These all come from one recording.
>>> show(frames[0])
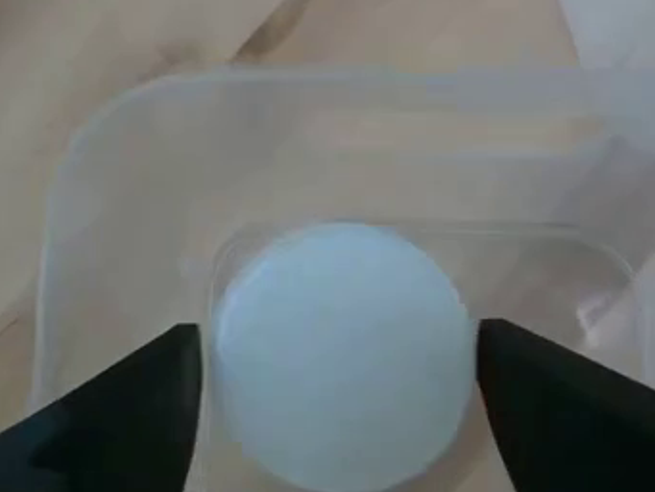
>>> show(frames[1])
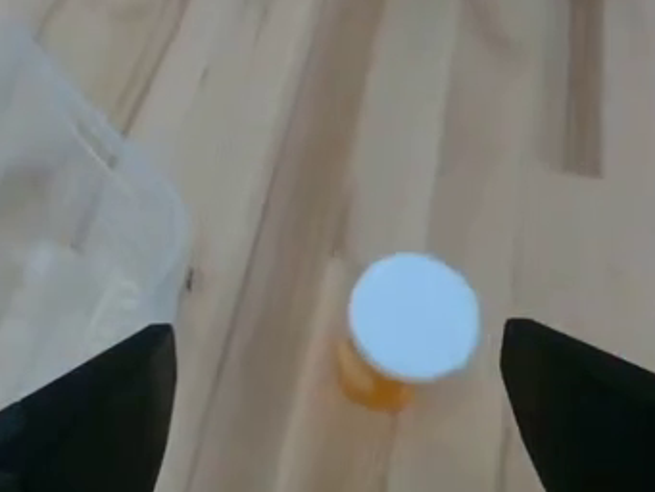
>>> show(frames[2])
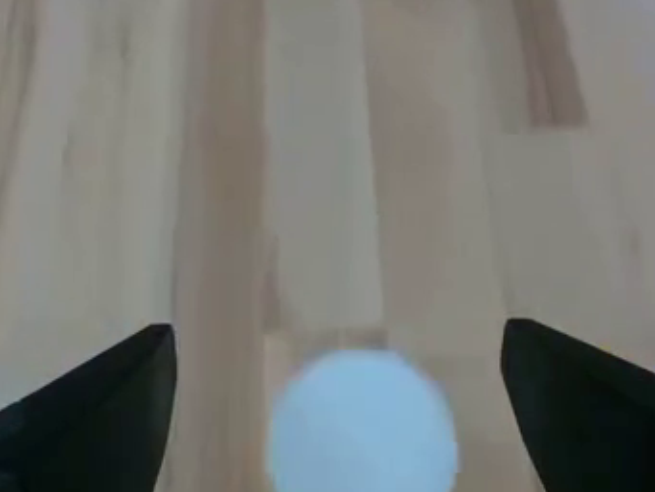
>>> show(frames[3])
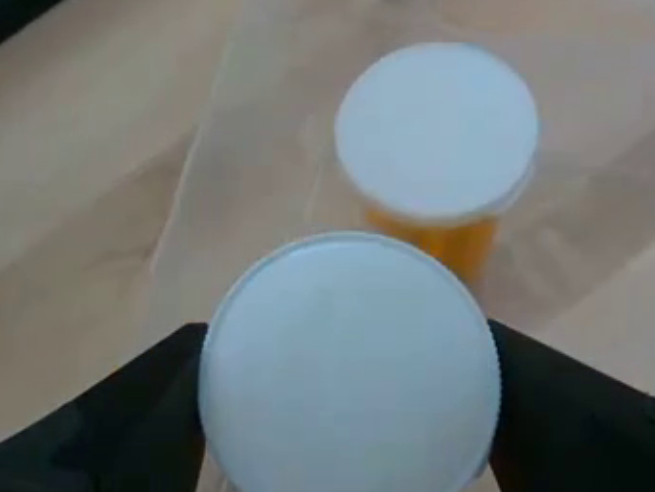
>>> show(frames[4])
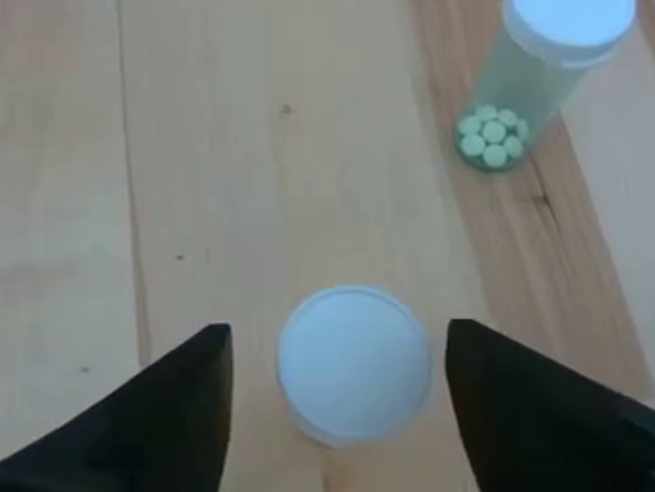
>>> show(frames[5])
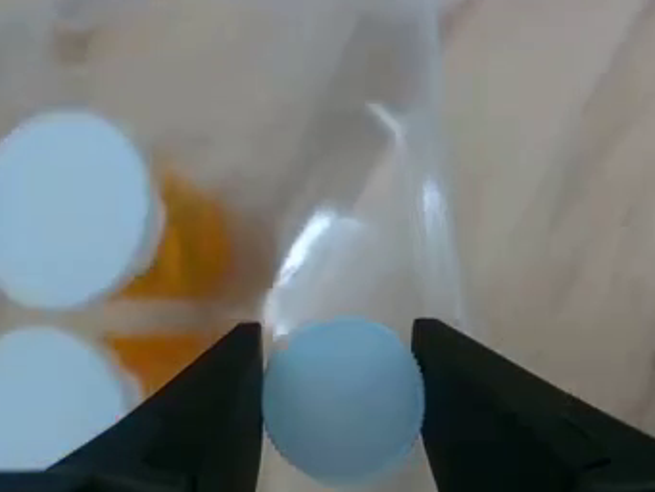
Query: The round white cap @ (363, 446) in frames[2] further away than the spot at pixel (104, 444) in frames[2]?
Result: Yes.
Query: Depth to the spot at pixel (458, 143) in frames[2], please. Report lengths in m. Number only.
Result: 0.255
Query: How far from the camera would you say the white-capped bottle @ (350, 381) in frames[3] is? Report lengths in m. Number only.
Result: 0.088
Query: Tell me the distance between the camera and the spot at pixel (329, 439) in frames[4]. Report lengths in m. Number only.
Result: 0.105
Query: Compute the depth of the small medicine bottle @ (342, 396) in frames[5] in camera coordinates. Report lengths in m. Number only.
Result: 0.097
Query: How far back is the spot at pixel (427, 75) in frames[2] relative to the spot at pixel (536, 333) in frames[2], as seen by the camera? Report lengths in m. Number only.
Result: 0.170
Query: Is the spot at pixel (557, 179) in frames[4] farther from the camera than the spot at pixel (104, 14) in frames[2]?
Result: No.
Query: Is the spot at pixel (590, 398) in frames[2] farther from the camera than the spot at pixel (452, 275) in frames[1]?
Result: No.
